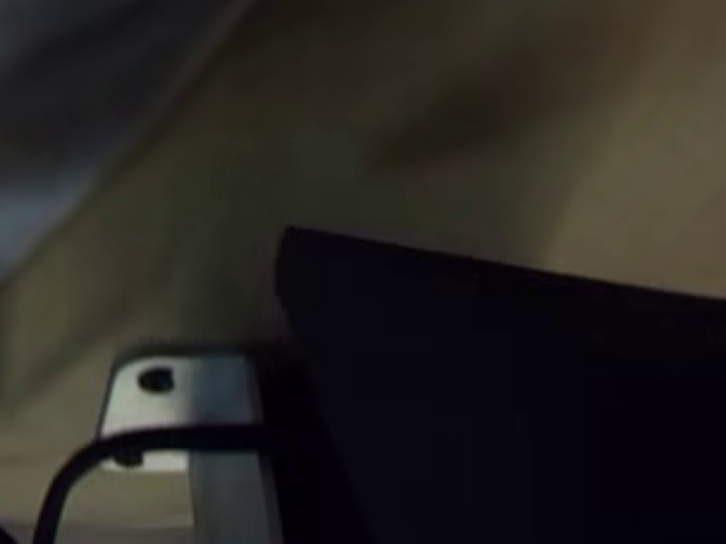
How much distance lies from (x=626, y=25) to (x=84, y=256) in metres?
0.098

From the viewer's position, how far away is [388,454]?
0.320ft

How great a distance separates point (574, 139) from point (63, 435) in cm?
12.6

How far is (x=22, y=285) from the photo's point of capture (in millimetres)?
133

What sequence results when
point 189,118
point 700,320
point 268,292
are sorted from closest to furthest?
point 700,320 → point 189,118 → point 268,292

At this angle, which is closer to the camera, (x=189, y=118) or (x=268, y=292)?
(x=189, y=118)

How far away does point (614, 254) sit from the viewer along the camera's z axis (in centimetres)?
18.5

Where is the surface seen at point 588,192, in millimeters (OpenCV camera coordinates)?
(46, -13, 161)

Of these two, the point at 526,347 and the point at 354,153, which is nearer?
the point at 526,347

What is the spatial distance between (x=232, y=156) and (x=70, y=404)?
0.259 feet

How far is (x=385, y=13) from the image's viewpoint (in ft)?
0.360

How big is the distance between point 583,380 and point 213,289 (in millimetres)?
92

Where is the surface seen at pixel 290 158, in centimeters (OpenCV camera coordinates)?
(-1.1, -1.8, 12.6)

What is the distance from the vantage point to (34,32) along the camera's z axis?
91mm

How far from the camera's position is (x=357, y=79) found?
4.64 inches

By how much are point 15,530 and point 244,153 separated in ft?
0.539

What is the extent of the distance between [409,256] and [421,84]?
3.8cm

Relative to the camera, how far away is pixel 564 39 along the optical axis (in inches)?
4.94

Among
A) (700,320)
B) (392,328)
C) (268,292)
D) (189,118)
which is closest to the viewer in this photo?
(700,320)

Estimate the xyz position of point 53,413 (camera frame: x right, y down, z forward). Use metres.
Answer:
(-0.065, 0.033, 0.172)

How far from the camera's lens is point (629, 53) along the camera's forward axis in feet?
0.438

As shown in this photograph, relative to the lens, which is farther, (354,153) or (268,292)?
(268,292)

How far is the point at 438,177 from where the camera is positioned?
141mm
